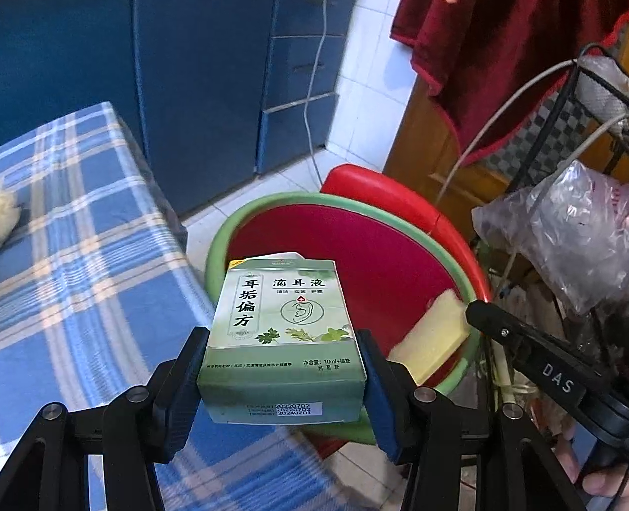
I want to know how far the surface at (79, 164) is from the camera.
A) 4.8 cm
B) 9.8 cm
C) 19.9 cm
C

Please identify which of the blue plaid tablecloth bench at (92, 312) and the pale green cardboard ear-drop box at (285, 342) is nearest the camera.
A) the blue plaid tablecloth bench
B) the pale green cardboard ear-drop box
B

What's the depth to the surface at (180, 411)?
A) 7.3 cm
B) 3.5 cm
A

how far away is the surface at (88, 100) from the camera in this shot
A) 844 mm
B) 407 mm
B

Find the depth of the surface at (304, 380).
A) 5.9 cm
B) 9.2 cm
B

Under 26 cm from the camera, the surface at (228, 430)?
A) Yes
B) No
A

